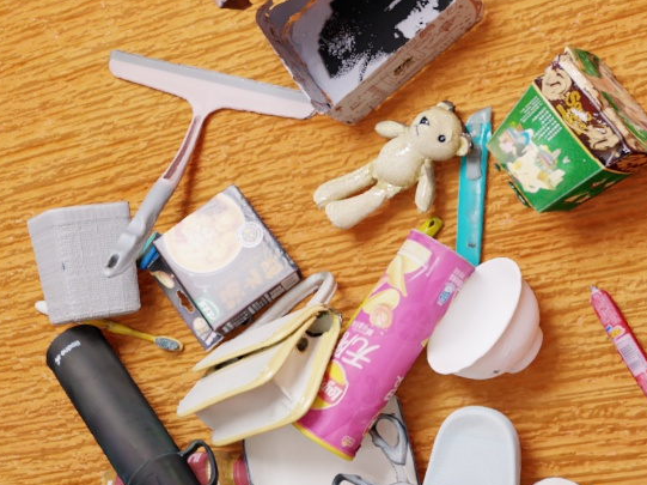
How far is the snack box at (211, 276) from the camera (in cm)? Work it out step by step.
Edges: (173, 305), (270, 231)
True size parallel to the image plane ≈ 12.2 cm
Size in pixels = √((270 − 173)² + (305 − 231)²) = 122 px
Focal length ≈ 1100 px
Distance from the camera = focal length × true size / size in pixels = 1100 × 12.2 / 122 = 110.0 cm
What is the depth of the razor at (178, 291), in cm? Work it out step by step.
Edges: (156, 232), (216, 331)
True size parallel to the image plane ≈ 12.0 cm
Size in pixels = √((216 − 156)² + (331 − 232)²) = 116 px
Distance from the camera = focal length × true size / size in pixels = 1100 × 12.0 / 116 = 113.8 cm
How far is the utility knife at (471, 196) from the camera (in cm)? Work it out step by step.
Edges: (480, 109), (467, 260)
True size parallel to the image plane ≈ 14.1 cm
Size in pixels = √((480 − 467)² + (260 − 109)²) = 152 px
Distance from the camera = focal length × true size / size in pixels = 1100 × 14.1 / 152 = 102.0 cm
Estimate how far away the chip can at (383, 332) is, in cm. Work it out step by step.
Edges: (445, 245), (318, 443)
True size parallel to the image plane ≈ 21.4 cm
Size in pixels = √((445 − 318)² + (443 − 245)²) = 235 px
Distance from the camera = focal length × true size / size in pixels = 1100 × 21.4 / 235 = 100.2 cm
